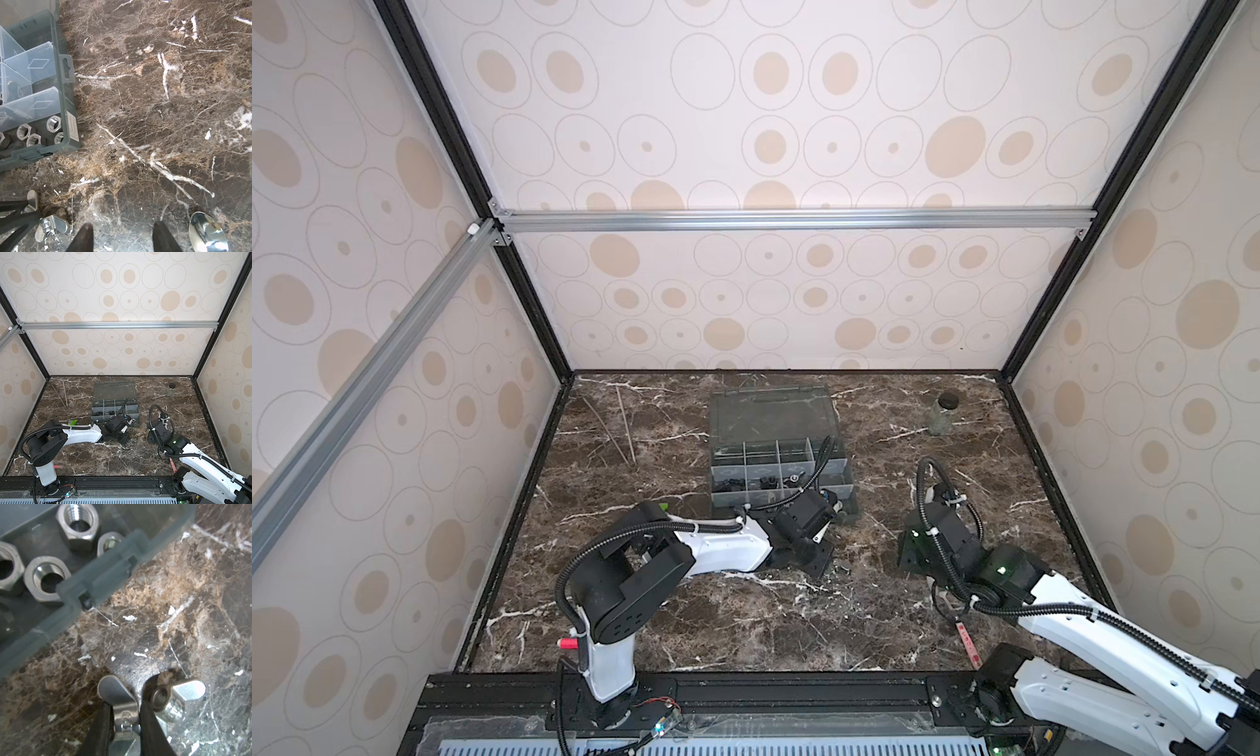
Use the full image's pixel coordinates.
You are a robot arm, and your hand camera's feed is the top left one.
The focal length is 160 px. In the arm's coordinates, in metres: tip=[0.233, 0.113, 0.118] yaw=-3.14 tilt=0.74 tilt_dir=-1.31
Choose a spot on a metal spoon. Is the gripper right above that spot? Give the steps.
Metal spoon: at (207, 238)
Where the gripper would land: (142, 205)
Error right in the picture ≈ 0.067 m
Error up in the picture ≈ -0.026 m
Picture right, in the arm's axes = (cos(yaw), sin(yaw)) = (cos(-3.14), sin(-3.14)) = (-1.000, -0.002)
Picture up, in the arm's axes = (-sin(yaw), cos(yaw)) = (0.002, -1.000)
Move = error right · picture right + error up · picture up = 0.067 · (-1.000, -0.002) + (-0.026) · (0.002, -1.000) = (-0.067, 0.026) m
Goal = tip + move = (0.233, 0.113) + (-0.067, 0.026) = (0.166, 0.139) m
Length of the move = √((-0.067)² + 0.026²) = 0.072 m
Lined up (within 0.02 m)? 0.072 ≥ 0.02, so no
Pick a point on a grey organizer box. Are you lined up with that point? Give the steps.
Grey organizer box: at (68, 100)
Where the gripper would land: (142, 205)
Error right in the picture ≈ -0.091 m
Error up in the picture ≈ 0.125 m
Picture right, in the arm's axes = (cos(yaw), sin(yaw)) = (cos(-3.14), sin(-3.14)) = (-1.000, -0.002)
Picture up, in the arm's axes = (-sin(yaw), cos(yaw)) = (0.002, -1.000)
Move = error right · picture right + error up · picture up = -0.091 · (-1.000, -0.002) + 0.125 · (0.002, -1.000) = (0.091, -0.125) m
Goal = tip + move = (0.233, 0.113) + (0.091, -0.125) = (0.324, -0.012) m
Length of the move = √(0.091² + (-0.125)²) = 0.155 m
Lined up (within 0.02 m)? 0.155 ≥ 0.02, so no
